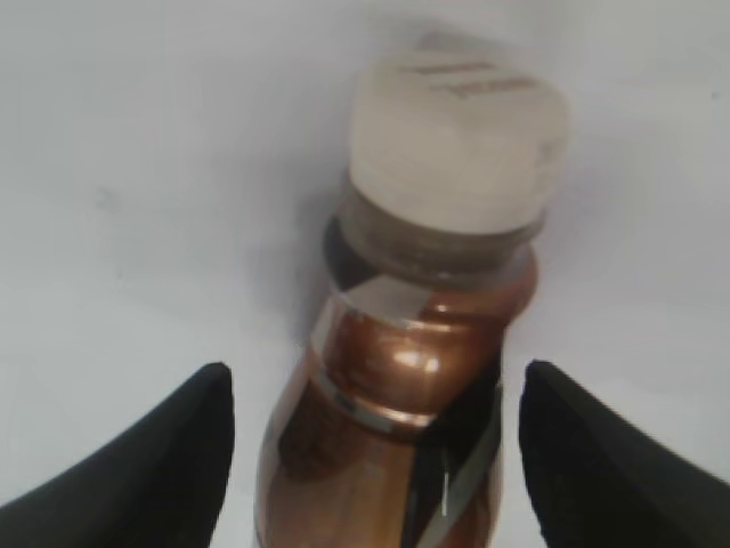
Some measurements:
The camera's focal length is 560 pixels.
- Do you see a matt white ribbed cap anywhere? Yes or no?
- Yes.
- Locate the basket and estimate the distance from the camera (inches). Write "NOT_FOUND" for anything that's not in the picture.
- NOT_FOUND
